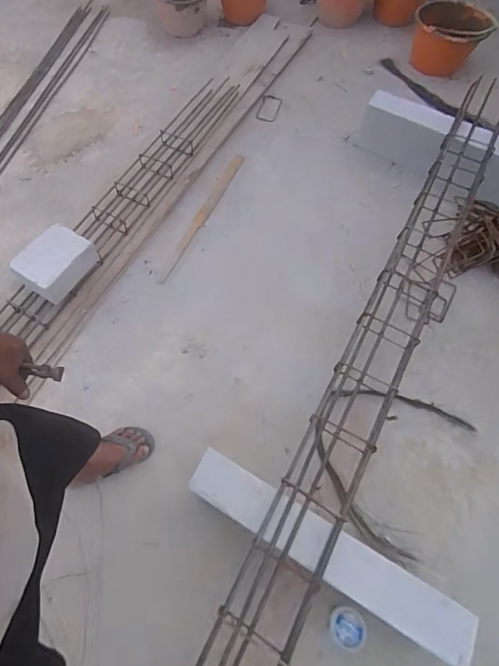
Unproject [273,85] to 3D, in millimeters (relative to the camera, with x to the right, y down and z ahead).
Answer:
(119, -1257, 1976)

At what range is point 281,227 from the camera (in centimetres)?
175.3

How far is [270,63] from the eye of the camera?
78.78 inches

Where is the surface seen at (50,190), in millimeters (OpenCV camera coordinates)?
(-880, -644, 1715)

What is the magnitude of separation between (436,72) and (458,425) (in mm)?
1736

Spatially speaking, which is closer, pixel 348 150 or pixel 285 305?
pixel 285 305

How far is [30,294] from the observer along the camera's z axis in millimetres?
1396

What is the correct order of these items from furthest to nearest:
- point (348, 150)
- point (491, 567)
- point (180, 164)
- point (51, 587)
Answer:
point (348, 150) > point (180, 164) > point (491, 567) > point (51, 587)

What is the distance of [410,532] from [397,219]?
105.1cm

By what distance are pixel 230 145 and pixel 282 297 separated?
0.766m

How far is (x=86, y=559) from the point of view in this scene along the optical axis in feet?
4.042

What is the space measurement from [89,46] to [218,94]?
102.8 centimetres

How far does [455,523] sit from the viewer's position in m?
1.420

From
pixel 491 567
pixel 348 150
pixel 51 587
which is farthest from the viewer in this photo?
pixel 348 150

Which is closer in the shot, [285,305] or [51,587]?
[51,587]

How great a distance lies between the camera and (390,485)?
1354mm

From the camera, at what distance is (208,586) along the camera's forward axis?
1230 mm

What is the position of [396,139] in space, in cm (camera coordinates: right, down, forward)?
(61.4, -84.4, 178.1)

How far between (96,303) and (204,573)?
33.69 inches

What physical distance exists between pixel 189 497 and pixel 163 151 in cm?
129.1

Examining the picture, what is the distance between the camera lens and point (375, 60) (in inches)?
84.30

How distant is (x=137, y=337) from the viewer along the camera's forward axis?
1.474m

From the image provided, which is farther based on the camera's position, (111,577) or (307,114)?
(307,114)
